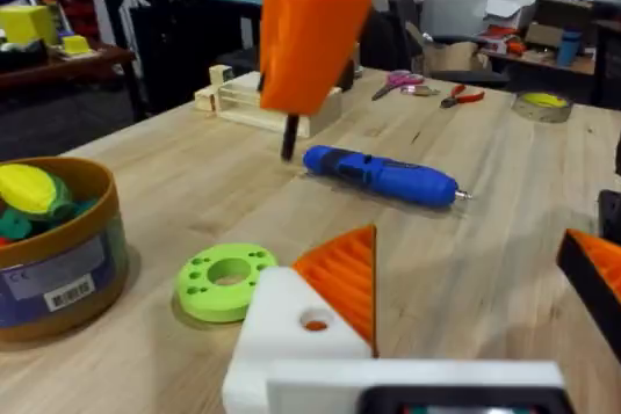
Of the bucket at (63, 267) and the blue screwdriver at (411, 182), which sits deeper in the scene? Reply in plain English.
Between the bucket at (63, 267) and the blue screwdriver at (411, 182), the more distant from the lens is the blue screwdriver.
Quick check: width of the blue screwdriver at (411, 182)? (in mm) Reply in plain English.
A gripper closing on the blue screwdriver at (411, 182) needs an opening of about 43 mm.
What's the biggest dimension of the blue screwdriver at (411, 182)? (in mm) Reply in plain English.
In the real world, the longest dimension of the blue screwdriver at (411, 182) is about 225 mm.
